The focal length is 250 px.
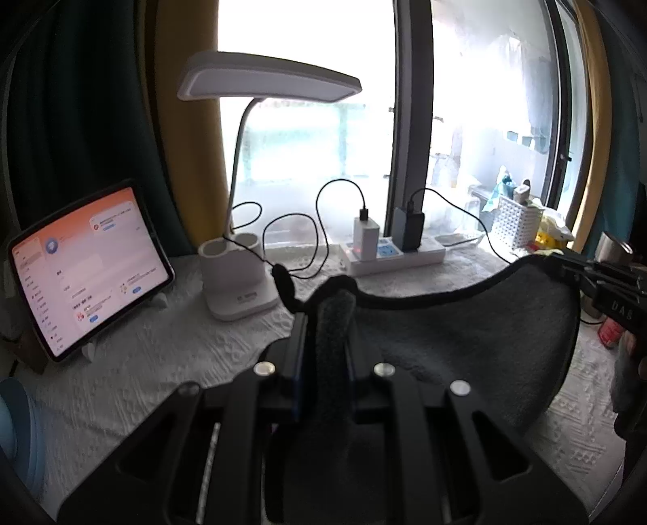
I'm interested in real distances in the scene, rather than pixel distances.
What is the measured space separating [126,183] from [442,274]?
54.1 centimetres

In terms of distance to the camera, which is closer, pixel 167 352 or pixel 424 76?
pixel 167 352

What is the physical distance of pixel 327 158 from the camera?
20.00 inches

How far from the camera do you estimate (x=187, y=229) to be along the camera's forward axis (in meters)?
0.380

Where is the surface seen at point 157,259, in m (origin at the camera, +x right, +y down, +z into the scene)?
(-0.248, -0.003, 0.317)

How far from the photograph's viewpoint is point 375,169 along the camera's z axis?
553mm

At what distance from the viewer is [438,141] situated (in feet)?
1.725

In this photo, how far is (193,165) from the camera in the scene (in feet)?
1.040

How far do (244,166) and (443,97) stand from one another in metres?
0.509

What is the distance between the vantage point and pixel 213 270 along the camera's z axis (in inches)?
12.14

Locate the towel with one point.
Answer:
(477,323)

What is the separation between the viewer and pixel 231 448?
0.147ft

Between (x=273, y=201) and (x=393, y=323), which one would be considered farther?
(x=273, y=201)

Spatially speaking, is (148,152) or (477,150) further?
(477,150)

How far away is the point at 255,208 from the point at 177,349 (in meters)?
0.332

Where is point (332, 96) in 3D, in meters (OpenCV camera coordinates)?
(0.010, -0.153, 0.192)

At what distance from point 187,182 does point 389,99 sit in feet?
1.514

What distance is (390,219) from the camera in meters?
0.617
